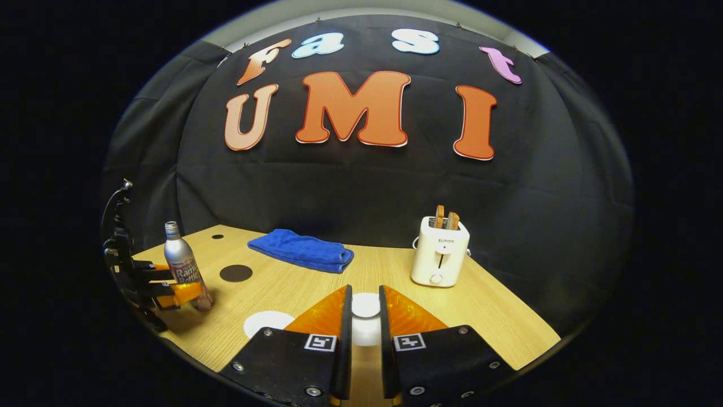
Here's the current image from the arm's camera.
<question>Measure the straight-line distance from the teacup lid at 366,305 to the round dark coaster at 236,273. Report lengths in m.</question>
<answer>About 0.452 meters.</answer>
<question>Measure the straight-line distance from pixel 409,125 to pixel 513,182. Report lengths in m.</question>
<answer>About 0.431 meters.</answer>
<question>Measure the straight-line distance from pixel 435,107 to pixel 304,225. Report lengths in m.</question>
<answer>About 0.664 meters.</answer>
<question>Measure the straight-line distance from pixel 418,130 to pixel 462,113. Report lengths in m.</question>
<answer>About 0.173 meters.</answer>
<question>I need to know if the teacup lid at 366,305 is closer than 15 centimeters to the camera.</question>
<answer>yep</answer>
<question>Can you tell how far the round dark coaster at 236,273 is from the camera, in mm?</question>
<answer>Estimated at 377 millimeters.</answer>
